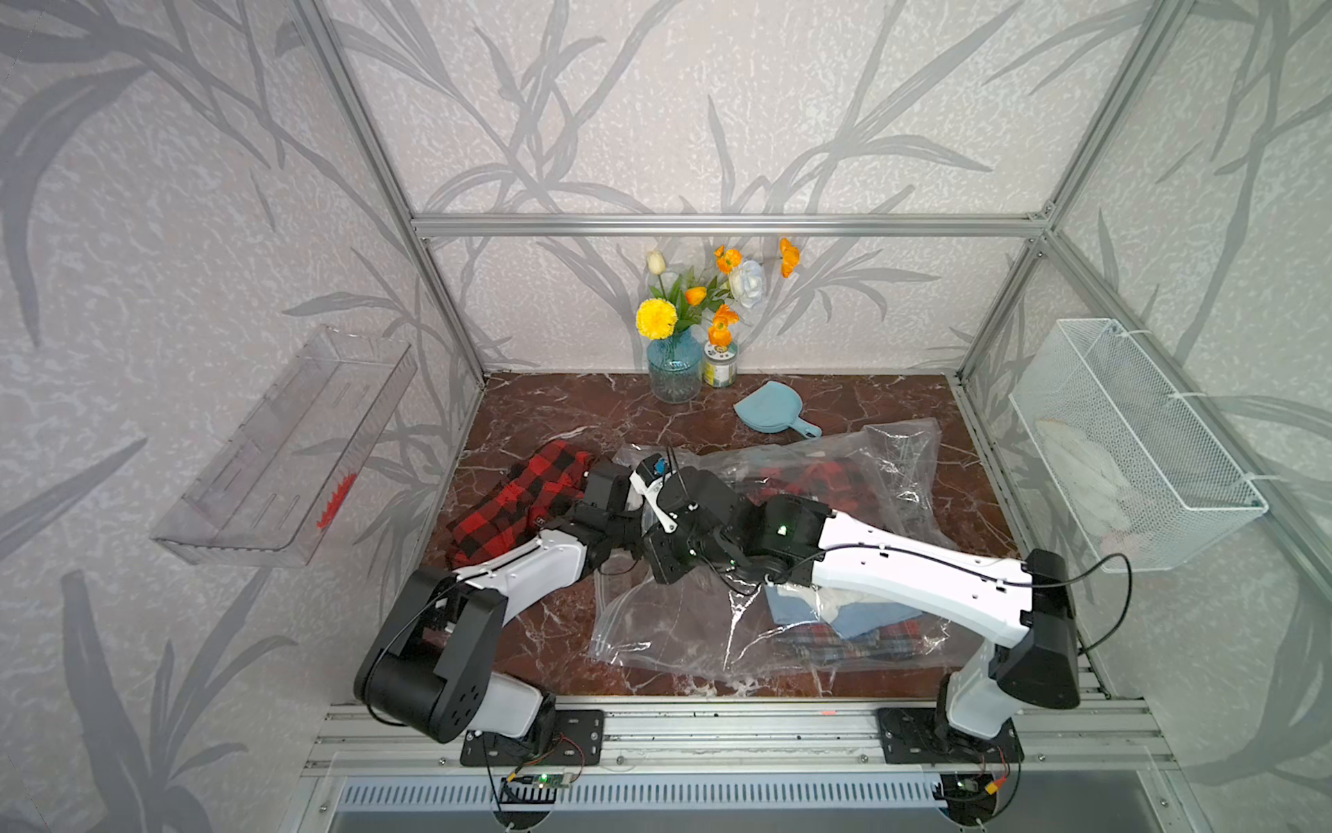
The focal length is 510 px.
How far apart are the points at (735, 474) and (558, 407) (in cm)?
44.5
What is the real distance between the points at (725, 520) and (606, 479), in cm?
25.1
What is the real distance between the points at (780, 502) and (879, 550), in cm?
10.5
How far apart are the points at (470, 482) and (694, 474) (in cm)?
69.3
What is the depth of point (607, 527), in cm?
71.7
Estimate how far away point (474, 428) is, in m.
1.138
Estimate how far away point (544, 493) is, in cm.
97.9
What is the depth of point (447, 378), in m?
1.147
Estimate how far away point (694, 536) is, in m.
0.535
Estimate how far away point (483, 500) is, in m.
1.000
